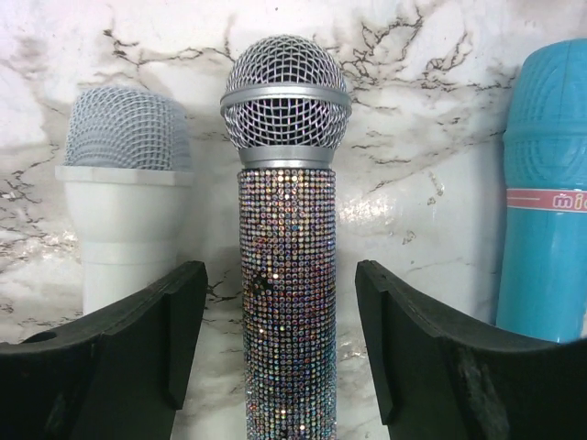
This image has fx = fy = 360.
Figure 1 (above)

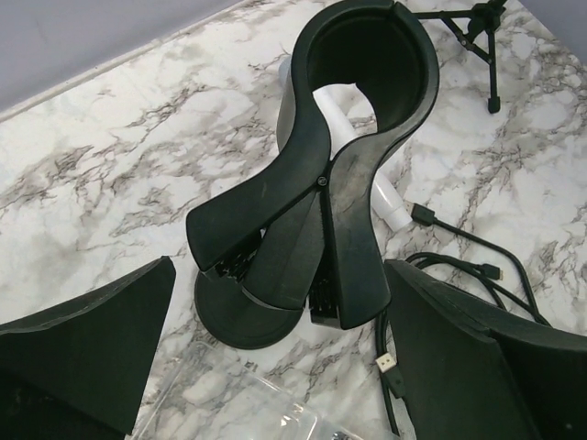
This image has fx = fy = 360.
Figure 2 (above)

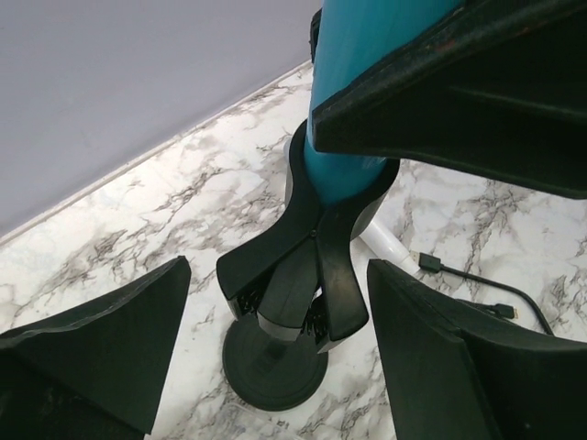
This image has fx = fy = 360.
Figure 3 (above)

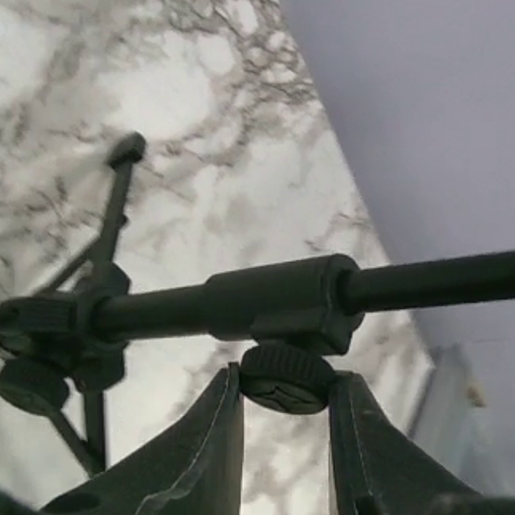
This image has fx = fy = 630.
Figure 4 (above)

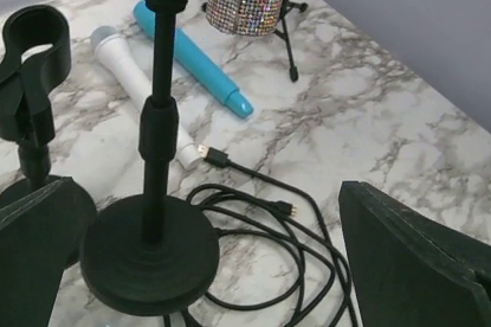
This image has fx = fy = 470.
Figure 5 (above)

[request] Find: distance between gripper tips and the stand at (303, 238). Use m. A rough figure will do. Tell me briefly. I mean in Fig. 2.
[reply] My estimate: 0.03 m.
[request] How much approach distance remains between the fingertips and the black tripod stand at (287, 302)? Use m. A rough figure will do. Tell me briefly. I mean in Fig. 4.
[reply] About 0.01 m.
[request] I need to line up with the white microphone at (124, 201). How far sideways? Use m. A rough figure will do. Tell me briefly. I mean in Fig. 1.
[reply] 0.05 m to the left, approximately.
